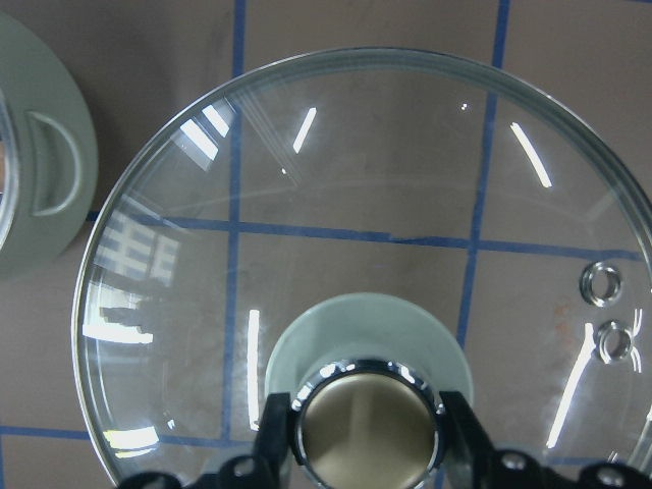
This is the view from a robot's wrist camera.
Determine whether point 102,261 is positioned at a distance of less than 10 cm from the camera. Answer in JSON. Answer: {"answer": false}
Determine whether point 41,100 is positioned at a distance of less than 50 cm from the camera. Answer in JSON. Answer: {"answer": true}
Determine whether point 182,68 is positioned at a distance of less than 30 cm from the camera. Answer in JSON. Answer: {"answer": false}
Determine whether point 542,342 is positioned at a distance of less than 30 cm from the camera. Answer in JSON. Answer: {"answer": false}
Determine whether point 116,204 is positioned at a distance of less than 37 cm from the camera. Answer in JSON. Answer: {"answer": true}
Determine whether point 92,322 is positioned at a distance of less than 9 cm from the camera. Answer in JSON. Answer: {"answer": false}
